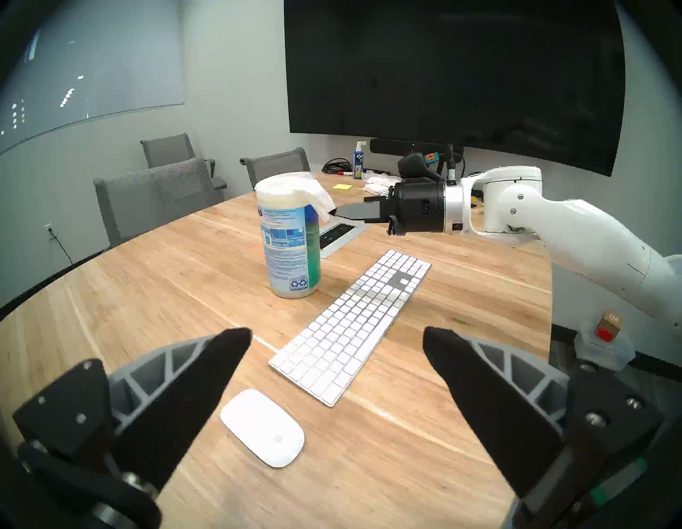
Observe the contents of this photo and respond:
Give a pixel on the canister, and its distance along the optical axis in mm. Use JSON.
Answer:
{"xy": [290, 236], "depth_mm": 433}

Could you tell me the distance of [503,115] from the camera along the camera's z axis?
3.185ft

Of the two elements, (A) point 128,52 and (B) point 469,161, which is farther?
(A) point 128,52

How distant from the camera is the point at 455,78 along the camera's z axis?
1.000 meters

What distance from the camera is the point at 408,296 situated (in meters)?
0.506

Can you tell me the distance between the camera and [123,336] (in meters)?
0.404

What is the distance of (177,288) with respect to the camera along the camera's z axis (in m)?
0.527

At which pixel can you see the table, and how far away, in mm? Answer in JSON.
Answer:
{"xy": [147, 281], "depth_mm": 549}

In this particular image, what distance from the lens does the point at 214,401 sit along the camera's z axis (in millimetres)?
84

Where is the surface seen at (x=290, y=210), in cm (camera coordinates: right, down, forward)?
(-7.8, -8.4, 41.0)

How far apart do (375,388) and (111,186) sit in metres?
1.107

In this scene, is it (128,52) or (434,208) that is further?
(128,52)

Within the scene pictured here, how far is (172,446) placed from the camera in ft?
0.203

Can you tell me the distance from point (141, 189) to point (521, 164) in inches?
63.98

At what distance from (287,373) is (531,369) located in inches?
13.27

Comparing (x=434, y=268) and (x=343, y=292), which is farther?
(x=434, y=268)

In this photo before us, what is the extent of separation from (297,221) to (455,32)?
116.8 centimetres

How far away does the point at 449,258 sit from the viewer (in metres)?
0.641

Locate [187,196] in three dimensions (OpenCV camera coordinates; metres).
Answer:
(-0.633, -0.279, 1.025)
